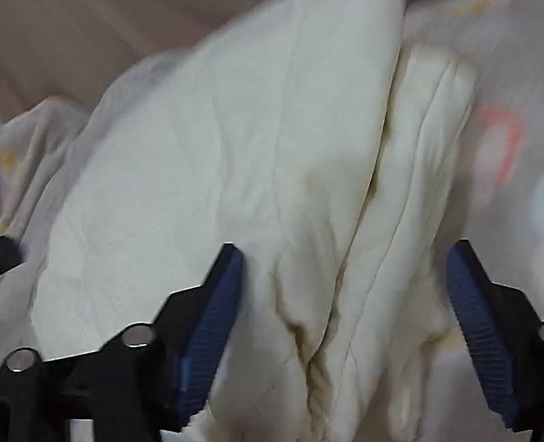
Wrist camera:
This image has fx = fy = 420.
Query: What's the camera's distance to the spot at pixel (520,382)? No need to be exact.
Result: 64 millimeters
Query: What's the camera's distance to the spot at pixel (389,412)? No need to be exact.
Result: 159 millimeters
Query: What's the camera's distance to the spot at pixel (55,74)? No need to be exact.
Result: 688 millimeters
